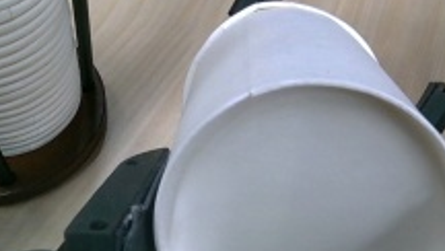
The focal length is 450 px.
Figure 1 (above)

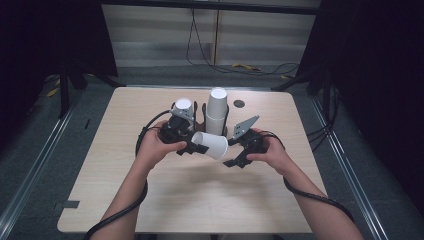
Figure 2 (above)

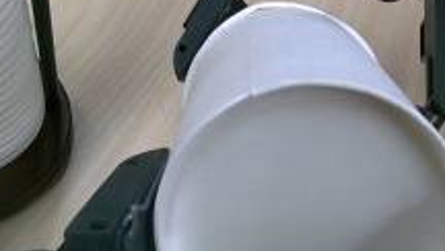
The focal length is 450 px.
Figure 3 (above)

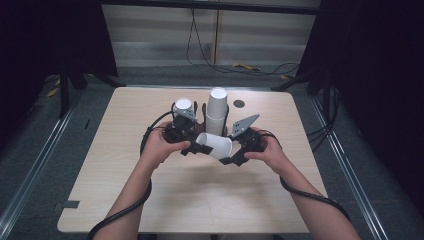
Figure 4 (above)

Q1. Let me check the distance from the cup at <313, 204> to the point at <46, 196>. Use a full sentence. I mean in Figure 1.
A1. A straight line from the cup at <313, 204> to the point at <46, 196> would be 0.181 m long.

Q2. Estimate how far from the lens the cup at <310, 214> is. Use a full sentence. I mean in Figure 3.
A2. Relative to the camera, the cup at <310, 214> sits at a depth of 0.076 m.

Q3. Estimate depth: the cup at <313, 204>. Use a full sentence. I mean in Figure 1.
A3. Measured from the camera, the cup at <313, 204> is 0.076 m away.

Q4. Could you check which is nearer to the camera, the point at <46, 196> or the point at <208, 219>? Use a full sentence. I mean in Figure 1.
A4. From the camera's viewpoint, the closer of the point at <46, 196> and the point at <208, 219> is the point at <208, 219>.

